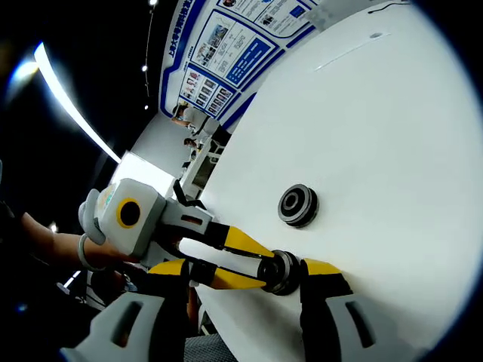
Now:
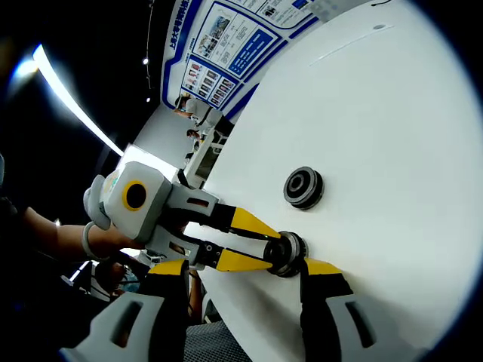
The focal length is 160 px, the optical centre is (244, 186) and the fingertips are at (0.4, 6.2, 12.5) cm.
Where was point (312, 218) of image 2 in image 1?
[306, 235]
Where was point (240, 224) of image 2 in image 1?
[234, 243]
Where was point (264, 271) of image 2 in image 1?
[258, 289]
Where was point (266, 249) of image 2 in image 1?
[259, 267]
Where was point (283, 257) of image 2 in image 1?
[277, 276]
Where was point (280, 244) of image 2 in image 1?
[273, 263]
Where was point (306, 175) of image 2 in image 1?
[300, 193]
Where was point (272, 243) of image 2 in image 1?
[265, 262]
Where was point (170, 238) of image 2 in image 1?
[165, 255]
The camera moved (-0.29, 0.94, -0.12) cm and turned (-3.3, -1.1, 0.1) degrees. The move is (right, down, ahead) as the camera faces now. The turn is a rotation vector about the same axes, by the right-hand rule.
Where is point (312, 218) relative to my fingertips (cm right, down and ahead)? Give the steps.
Same point in image 1: (306, 235)
Lens distortion: small
With the camera's turn undone = (306, 235) rotated by (3.3, 1.1, -0.1) degrees = (309, 225)
Disparity in y = 225 - 218 = 7 px, too small to triangulate
Depth by eye ≈ 14.2 cm
Right of the camera ≈ 6.5 cm
Down from the camera ≈ 3.0 cm
From the fingertips = (right, down, depth) - fingertips = (6.5, 3.0, 14.2) - (0.4, 6.2, 12.5) = (6.1, -3.2, 1.7) cm
Is that point where the fingertips would close? no
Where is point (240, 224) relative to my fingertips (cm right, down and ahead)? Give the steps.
Same point in image 1: (234, 243)
Lens distortion: small
With the camera's turn undone = (234, 243) rotated by (3.3, 1.1, -0.1) degrees = (237, 233)
Disparity in y = 233 - 224 = 9 px, too small to triangulate
Depth by eye ≈ 13.8 cm
Right of the camera = (x - centre x) * depth / focal length = (240 - 244) * 13.8 / 160 = -0.3 cm
Down from the camera = (y - centre y) * depth / focal length = (224 - 186) * 13.8 / 160 = 3.3 cm
From the fingertips = (right, down, depth) - fingertips = (-0.3, 3.3, 13.8) - (0.4, 6.2, 12.5) = (-0.7, -2.9, 1.3) cm
Is that point where the fingertips would close? no
